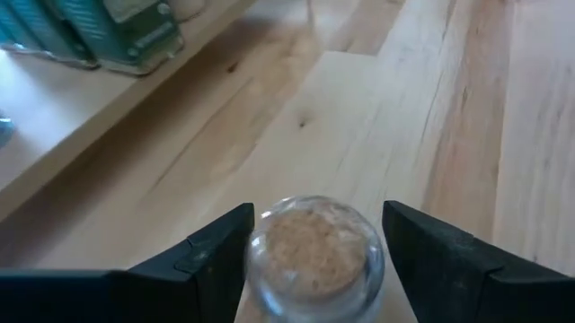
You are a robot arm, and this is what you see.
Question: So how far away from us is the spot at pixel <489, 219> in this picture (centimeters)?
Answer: 13.0cm

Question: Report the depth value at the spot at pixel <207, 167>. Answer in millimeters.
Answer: 181mm

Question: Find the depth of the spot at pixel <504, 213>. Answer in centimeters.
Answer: 13.1cm

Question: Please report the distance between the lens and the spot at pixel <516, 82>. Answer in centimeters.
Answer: 18.4cm

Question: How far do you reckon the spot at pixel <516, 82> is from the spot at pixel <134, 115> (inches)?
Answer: 10.7in

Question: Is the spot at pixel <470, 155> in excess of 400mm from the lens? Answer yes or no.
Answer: No

